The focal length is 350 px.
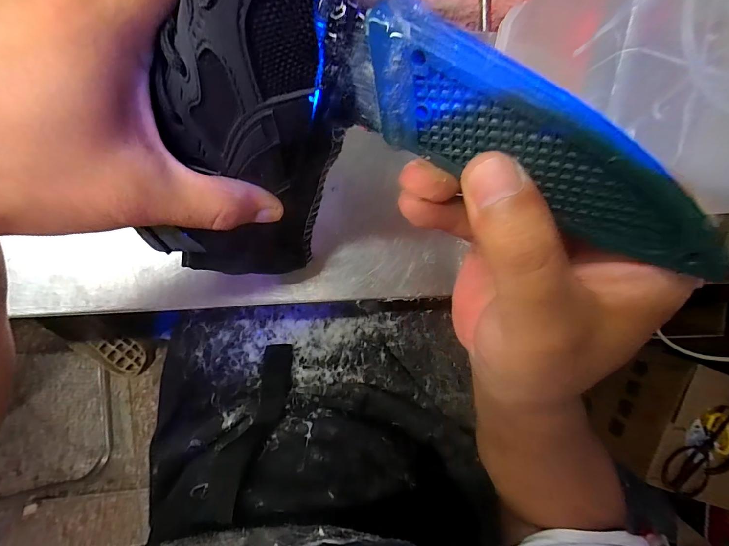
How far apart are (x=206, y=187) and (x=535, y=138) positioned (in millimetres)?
127

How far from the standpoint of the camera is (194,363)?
404 mm

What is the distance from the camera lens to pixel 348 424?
379 millimetres

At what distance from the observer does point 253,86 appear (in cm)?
11.9

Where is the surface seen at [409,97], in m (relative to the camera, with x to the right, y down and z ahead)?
(0.014, -0.054, 0.108)

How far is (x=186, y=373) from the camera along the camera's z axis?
400 mm

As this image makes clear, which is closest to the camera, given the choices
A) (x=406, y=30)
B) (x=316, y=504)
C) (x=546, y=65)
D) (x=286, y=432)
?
(x=406, y=30)

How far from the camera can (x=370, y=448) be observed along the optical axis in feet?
1.17

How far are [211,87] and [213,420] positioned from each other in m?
0.37

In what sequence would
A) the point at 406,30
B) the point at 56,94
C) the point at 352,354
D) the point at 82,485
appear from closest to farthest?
1. the point at 406,30
2. the point at 56,94
3. the point at 352,354
4. the point at 82,485

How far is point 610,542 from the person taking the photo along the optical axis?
25.2 cm

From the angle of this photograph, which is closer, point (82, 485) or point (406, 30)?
point (406, 30)

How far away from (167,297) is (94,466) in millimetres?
1059

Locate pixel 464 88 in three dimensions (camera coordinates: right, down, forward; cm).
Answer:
(2.8, -5.2, 9.9)

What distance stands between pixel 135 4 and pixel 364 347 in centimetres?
39.6

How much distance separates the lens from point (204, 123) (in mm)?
142

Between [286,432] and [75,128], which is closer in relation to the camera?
[75,128]

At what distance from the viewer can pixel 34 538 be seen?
1.03 metres

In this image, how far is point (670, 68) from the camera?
0.510 feet

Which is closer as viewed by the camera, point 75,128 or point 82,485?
point 75,128

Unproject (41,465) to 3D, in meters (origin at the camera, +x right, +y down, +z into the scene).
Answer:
(-0.889, 0.530, 1.020)

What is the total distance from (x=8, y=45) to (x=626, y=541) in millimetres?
425
